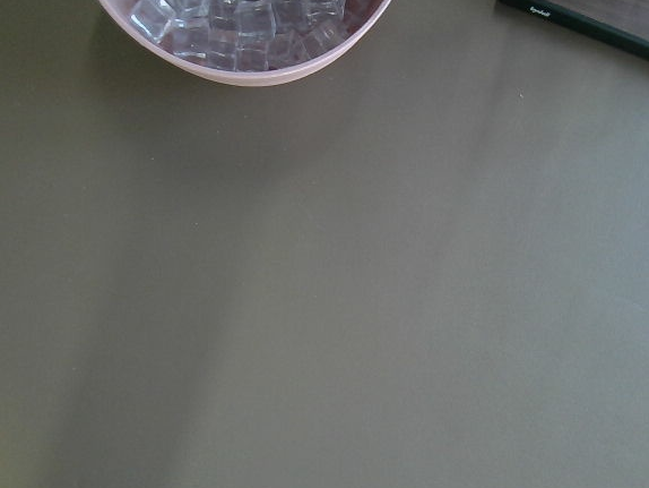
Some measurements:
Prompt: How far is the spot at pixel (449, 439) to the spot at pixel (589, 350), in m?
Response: Somewhere around 0.128 m.

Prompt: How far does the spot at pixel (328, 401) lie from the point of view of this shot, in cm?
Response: The spot at pixel (328, 401) sits about 38.8 cm away.

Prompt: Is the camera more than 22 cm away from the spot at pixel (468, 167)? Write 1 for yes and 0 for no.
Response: 1

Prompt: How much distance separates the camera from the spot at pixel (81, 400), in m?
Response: 0.379 m or so.

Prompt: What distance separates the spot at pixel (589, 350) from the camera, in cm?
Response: Looks like 39.9 cm.

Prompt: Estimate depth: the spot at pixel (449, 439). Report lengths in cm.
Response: The depth is 39.2 cm.

